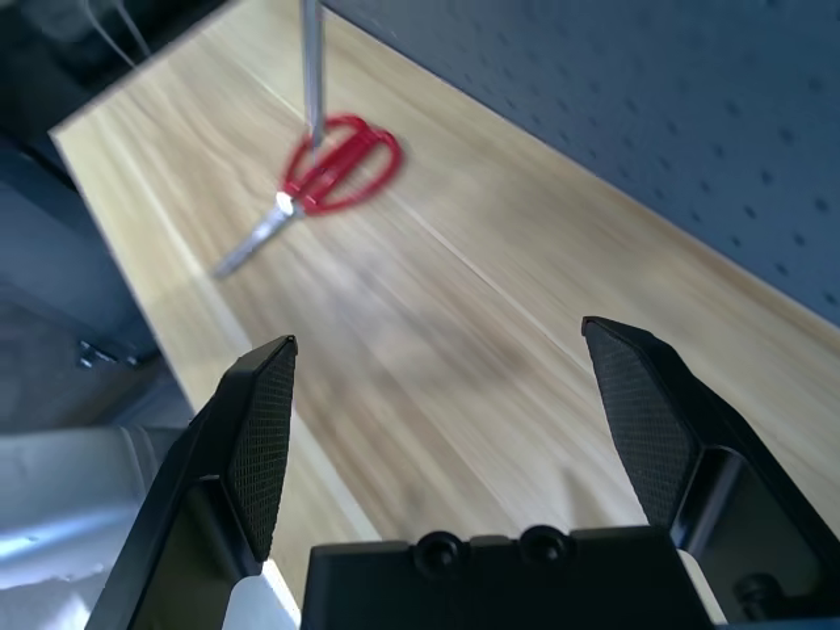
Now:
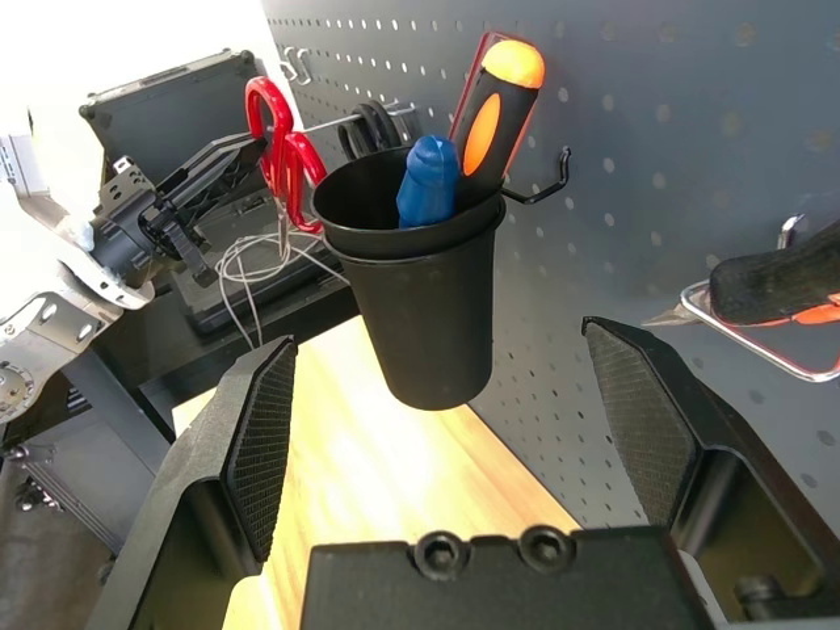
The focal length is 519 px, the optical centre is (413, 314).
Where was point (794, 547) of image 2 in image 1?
on the gripper
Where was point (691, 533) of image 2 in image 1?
on the gripper
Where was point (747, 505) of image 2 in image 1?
on the gripper
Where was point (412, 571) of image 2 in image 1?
on the gripper
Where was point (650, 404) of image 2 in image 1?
on the gripper
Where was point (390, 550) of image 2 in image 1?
on the gripper
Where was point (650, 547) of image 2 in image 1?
on the gripper
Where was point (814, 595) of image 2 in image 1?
on the gripper
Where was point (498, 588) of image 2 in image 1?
on the gripper
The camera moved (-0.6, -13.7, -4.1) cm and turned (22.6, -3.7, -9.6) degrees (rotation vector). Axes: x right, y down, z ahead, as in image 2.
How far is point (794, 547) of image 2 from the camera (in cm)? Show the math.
Same point in image 1: it moves with the camera, so can't triangulate
Estimated depth ≈ 6.6 cm
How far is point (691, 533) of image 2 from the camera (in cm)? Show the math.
Same point in image 1: it moves with the camera, so can't triangulate
Estimated depth ≈ 8.7 cm
